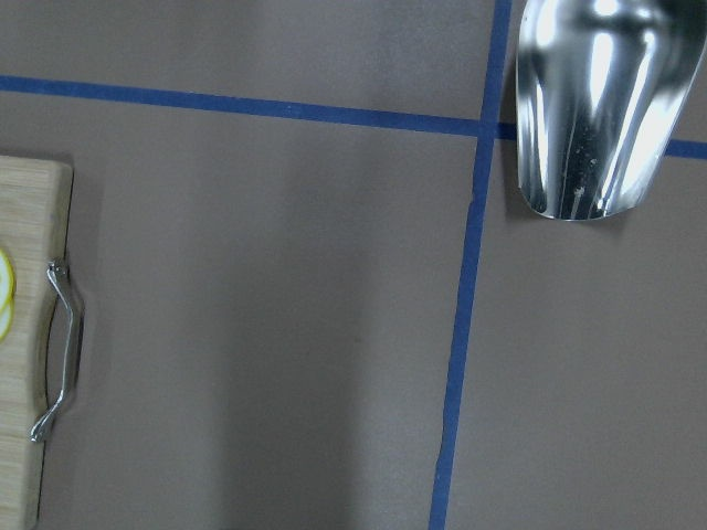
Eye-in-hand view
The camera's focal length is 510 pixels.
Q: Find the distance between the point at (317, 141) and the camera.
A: 323 millimeters
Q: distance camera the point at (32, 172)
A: 321 millimeters
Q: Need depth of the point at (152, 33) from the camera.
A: 330 millimeters
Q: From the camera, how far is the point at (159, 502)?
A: 334 millimeters
